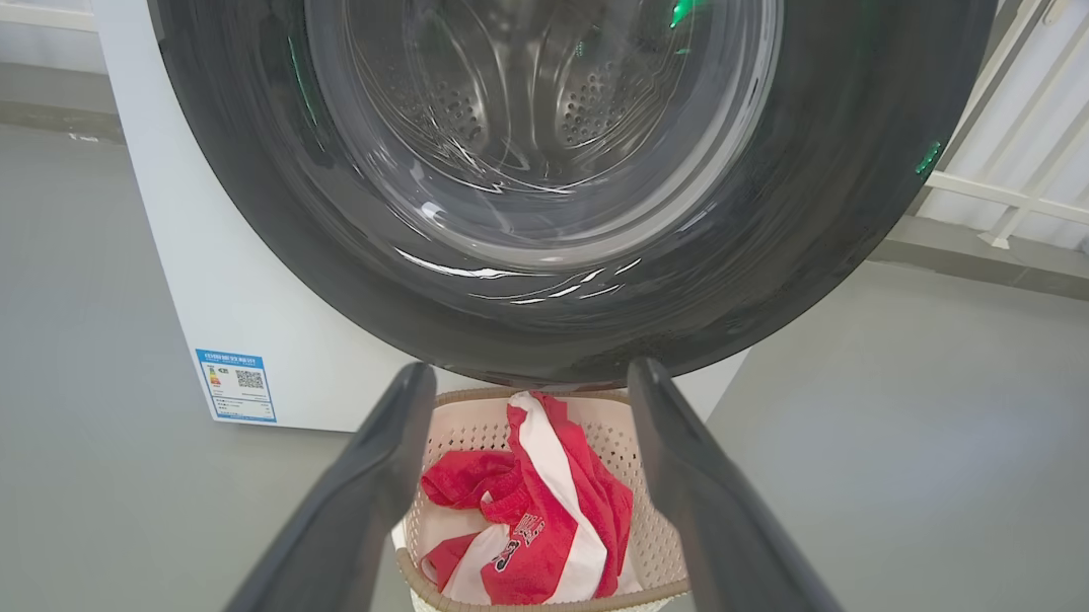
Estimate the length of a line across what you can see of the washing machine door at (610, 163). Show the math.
Physical size ≈ 48.4 cm
Endpoints: (209, 163), (935, 163)
Size in the image = 935 - 209 = 726 px
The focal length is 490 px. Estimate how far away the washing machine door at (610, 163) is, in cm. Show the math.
Depth = focal length * physical size / size in the image = 490 * 48.4 / 726 = 32.7 cm
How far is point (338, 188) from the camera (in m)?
0.383
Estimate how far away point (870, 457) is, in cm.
78.8
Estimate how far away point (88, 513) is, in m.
0.503
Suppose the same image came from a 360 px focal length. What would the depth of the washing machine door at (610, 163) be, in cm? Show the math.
Depth = focal length * physical size / size in the image = 360 * 48.4 / 726 = 24.0 cm
